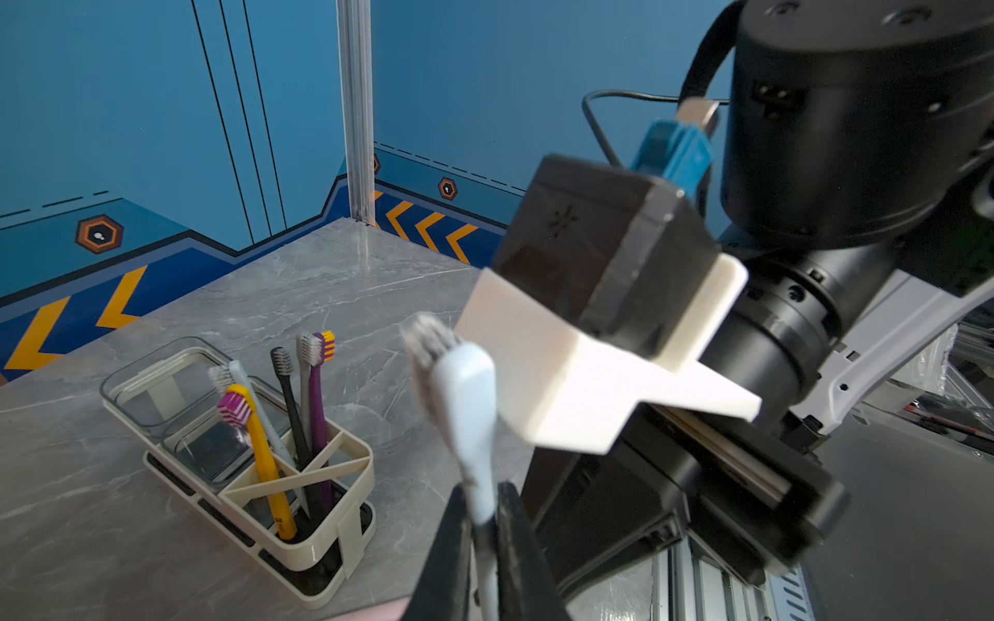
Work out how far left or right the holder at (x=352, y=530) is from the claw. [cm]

Left 10.5 cm

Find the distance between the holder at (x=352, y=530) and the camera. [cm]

27.4 cm

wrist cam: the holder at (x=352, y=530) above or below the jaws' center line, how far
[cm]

Down 18.4 cm

